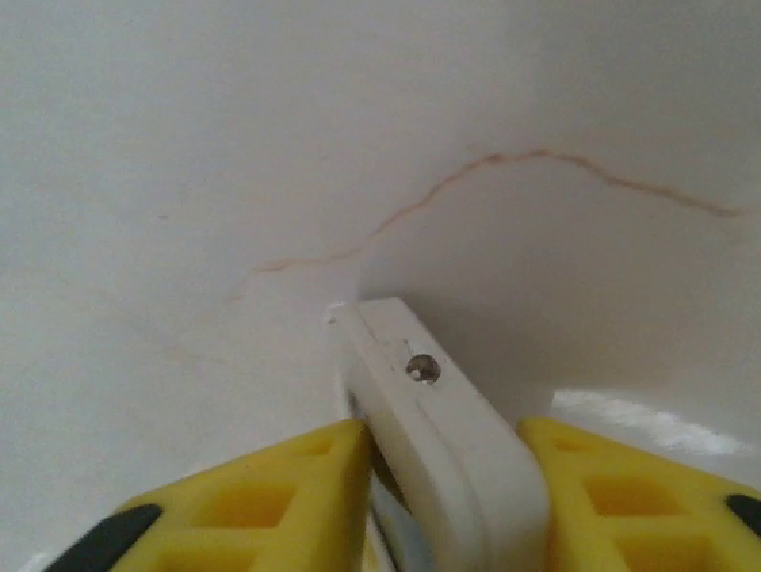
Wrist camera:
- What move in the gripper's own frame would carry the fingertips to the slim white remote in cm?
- 0.0 centimetres right, 1.8 centimetres up and 1.7 centimetres back to get there.
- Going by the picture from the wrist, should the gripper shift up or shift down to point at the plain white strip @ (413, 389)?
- It's up.
